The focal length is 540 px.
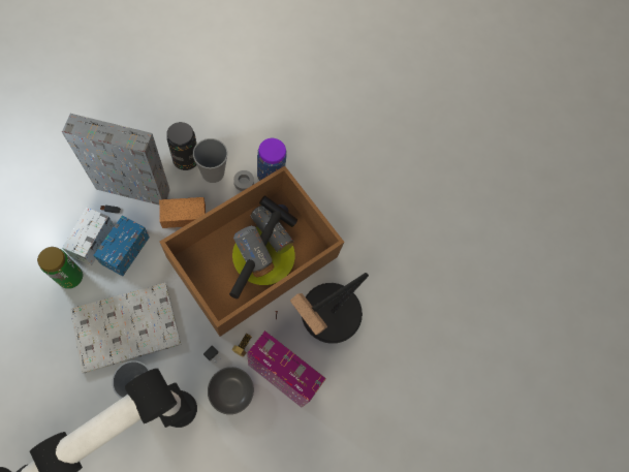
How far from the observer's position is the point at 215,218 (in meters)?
1.404

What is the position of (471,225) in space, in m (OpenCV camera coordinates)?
(0.446, -0.029, 1.570)

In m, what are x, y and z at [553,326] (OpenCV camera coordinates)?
(0.640, 0.245, 1.487)

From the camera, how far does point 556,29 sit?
187.1 centimetres

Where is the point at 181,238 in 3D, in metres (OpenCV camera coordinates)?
(-0.338, 0.005, 1.368)

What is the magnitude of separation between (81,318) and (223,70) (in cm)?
84.3

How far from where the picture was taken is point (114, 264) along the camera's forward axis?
1.337 metres

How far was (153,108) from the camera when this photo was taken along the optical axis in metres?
1.594

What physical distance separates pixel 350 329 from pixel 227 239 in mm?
408

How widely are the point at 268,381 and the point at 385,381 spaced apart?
298mm

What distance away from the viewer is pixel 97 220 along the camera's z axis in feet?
4.525

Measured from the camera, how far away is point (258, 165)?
147.1cm

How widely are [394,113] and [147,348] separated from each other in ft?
3.250

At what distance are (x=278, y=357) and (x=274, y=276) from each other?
301 mm

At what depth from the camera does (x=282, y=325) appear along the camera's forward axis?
1.406 m

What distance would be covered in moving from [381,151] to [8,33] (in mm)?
1190

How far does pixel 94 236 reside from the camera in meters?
1.364

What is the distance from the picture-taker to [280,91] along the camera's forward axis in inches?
65.50
